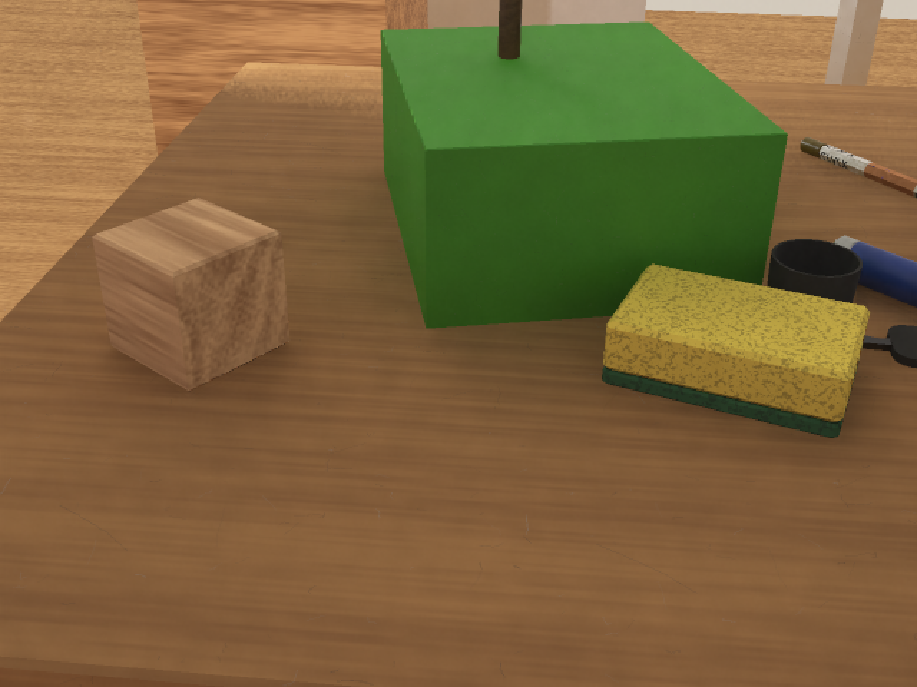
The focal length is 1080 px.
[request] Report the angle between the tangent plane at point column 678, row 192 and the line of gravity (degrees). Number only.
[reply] 0
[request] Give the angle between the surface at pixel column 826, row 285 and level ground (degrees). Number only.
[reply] 89
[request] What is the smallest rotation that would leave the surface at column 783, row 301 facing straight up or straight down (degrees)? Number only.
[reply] 0
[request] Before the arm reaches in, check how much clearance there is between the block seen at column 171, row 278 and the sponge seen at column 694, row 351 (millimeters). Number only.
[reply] 124
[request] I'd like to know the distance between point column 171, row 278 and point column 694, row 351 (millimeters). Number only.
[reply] 185
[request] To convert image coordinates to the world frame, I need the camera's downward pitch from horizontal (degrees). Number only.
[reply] 30
